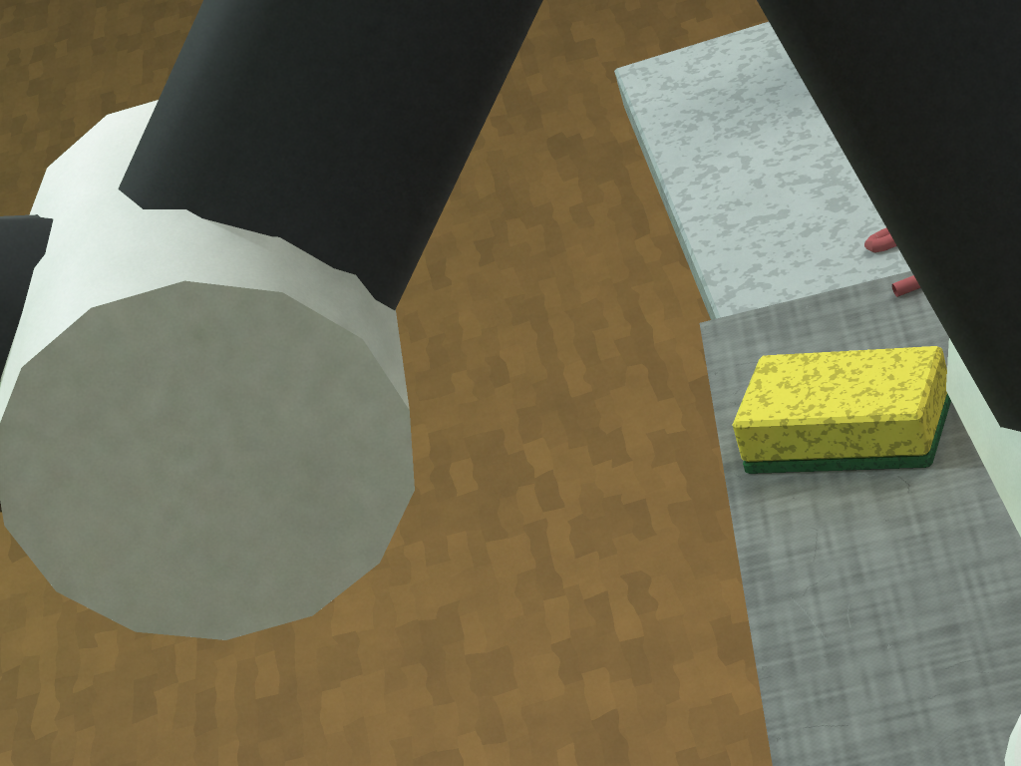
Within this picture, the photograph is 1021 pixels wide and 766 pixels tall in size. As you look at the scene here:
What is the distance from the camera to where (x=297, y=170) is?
2.014 feet

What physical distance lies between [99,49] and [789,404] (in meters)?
2.892

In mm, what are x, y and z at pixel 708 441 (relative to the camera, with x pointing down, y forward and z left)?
(58, 2491, -196)

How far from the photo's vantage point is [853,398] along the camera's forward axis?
1095mm

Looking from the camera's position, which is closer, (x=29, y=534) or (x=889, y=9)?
(x=29, y=534)

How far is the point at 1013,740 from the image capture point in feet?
2.883

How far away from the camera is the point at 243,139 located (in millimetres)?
614

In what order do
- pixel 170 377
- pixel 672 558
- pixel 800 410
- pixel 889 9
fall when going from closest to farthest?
pixel 170 377 → pixel 889 9 → pixel 800 410 → pixel 672 558

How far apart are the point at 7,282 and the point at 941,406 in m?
0.566

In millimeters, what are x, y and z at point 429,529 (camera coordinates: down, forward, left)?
(145, 2495, 81)

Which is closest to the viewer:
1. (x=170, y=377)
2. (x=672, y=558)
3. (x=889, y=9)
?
(x=170, y=377)

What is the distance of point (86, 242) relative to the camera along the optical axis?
2.045 feet

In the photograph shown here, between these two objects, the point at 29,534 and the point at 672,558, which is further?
the point at 672,558

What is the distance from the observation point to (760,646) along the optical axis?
1.014 meters

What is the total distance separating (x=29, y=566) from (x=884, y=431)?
5.598ft

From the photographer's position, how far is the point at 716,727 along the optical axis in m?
2.124

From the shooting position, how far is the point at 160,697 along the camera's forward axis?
93.65 inches

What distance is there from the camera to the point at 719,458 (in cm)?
246.1

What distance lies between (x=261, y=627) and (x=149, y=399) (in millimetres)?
73

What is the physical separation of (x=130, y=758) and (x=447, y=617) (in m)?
0.320

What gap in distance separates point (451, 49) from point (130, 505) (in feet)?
0.450

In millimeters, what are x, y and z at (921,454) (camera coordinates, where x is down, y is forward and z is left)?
(31, 1082, -177)

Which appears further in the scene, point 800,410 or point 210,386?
point 800,410
